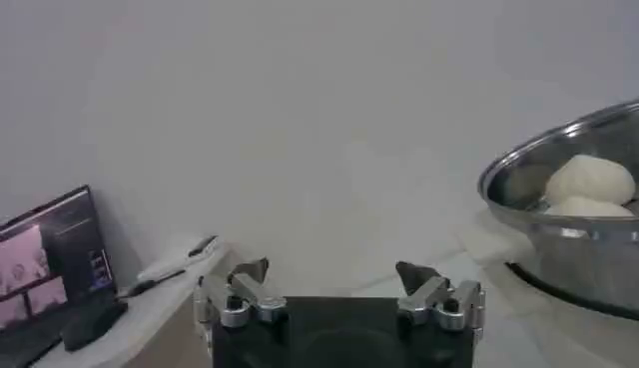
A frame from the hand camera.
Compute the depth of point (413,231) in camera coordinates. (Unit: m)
0.677 m
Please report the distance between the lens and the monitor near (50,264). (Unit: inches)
30.0 in
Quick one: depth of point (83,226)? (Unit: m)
0.746 m
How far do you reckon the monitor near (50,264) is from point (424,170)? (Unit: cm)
86.9 cm
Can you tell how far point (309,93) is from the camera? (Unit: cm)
65.1 cm
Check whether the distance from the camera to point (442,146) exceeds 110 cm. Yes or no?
no
